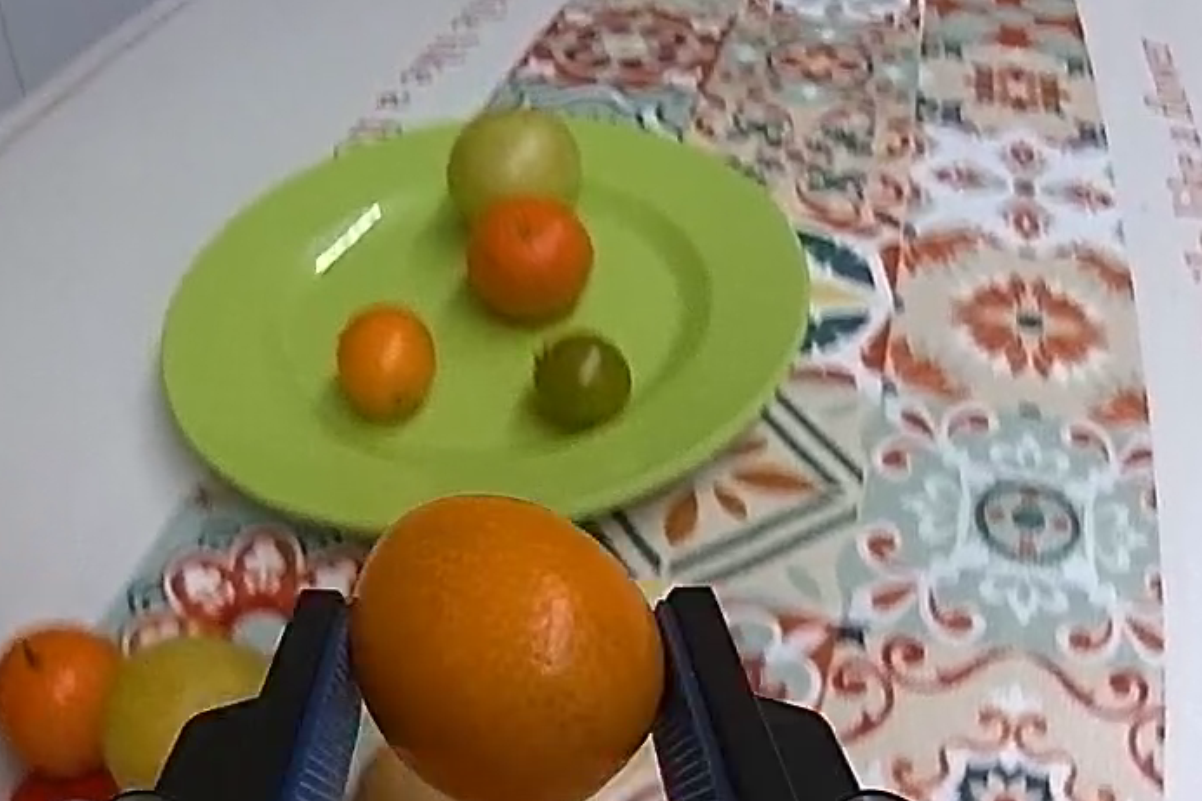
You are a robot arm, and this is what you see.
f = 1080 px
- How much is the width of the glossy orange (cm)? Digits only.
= 3.5
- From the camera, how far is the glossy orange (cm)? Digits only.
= 9.9
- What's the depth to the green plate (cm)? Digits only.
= 34.1
